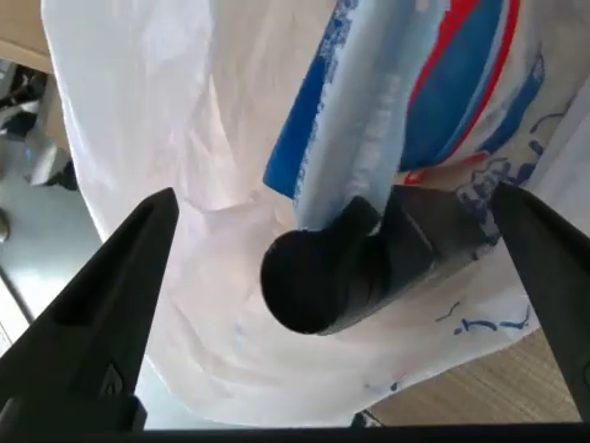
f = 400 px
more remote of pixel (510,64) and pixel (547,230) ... pixel (510,64)
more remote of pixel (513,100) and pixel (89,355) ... pixel (513,100)
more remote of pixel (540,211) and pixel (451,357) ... pixel (451,357)
